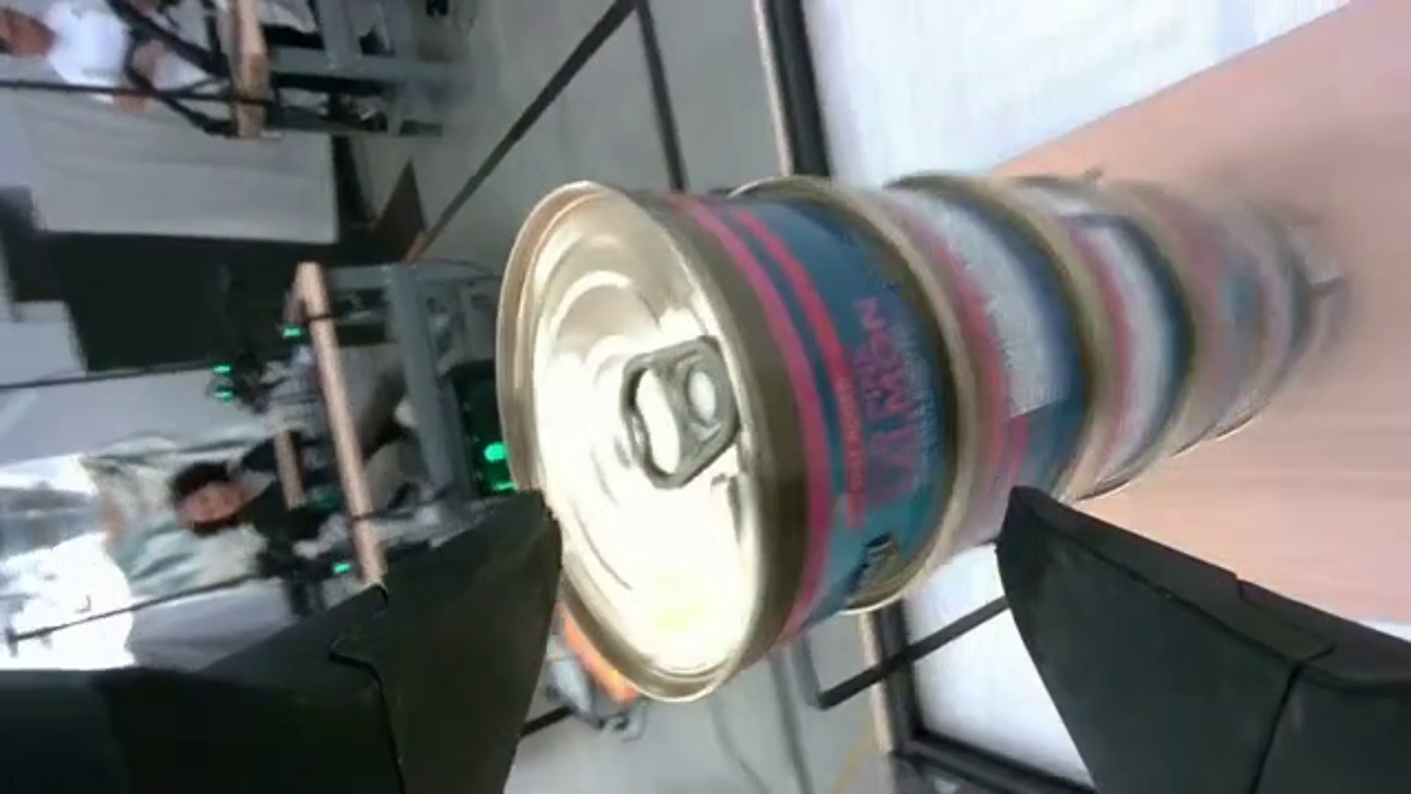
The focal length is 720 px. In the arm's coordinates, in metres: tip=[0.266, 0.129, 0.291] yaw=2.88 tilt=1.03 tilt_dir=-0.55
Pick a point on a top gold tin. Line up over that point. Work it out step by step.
Top gold tin: pixel (706, 420)
Going straight down, the gripper lands at: (778, 528)
Offset right in the picture ≈ 0.004 m
Offset up in the picture ≈ 0.018 m
Picture right, in the arm's axes = (cos(yaw), sin(yaw)) = (cos(2.88), sin(2.88)) = (-0.966, 0.259)
Picture up, in the arm's axes = (-sin(yaw), cos(yaw)) = (-0.259, -0.966)
Move = offset right × picture right + offset up × picture up = 0.004 × (-0.966, 0.259) + 0.018 × (-0.259, -0.966) = (-0.009, -0.016) m
Target = tip + move = (0.266, 0.129) + (-0.009, -0.016) = (0.257, 0.113) m
Length of the move = √((-0.009)² + (-0.016)²) = 0.018 m
Already lined up (within 0.02 m)? 0.018 < 0.02, so yes
